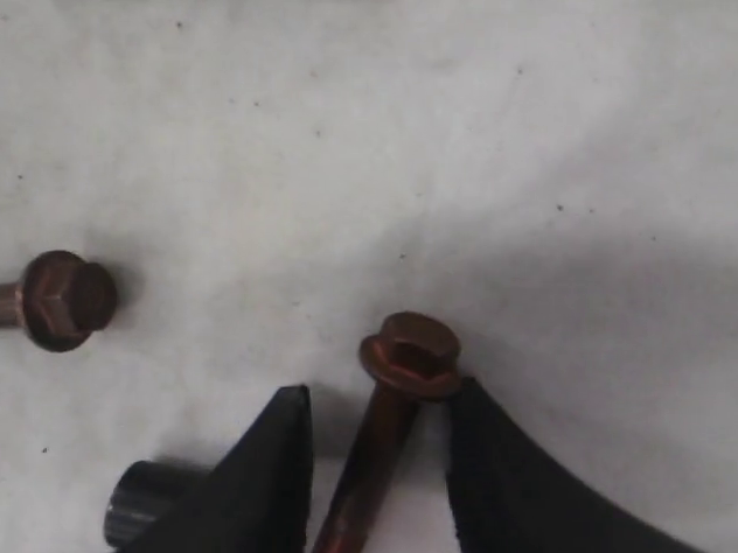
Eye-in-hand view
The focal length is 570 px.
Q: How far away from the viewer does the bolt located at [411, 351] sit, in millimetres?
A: 106mm
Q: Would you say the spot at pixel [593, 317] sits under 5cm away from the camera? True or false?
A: False
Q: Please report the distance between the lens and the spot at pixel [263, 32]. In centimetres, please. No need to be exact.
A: 10cm
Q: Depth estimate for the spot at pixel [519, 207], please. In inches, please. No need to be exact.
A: 4in
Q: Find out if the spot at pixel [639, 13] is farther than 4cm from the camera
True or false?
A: True
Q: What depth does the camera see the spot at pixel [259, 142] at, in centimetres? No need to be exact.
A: 11cm
